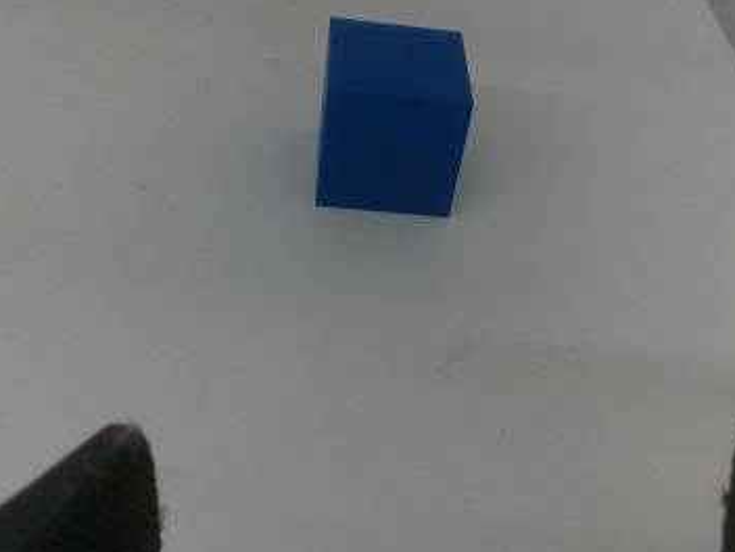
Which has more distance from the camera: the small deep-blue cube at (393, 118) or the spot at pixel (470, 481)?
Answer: the small deep-blue cube at (393, 118)
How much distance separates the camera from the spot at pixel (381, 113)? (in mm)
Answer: about 328 millimeters
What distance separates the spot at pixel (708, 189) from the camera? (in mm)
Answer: about 392 millimeters
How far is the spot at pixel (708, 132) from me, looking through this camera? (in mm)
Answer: about 428 millimeters
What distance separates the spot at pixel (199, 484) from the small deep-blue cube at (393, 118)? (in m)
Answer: about 0.144 meters
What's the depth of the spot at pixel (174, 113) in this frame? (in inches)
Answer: about 14.6 inches
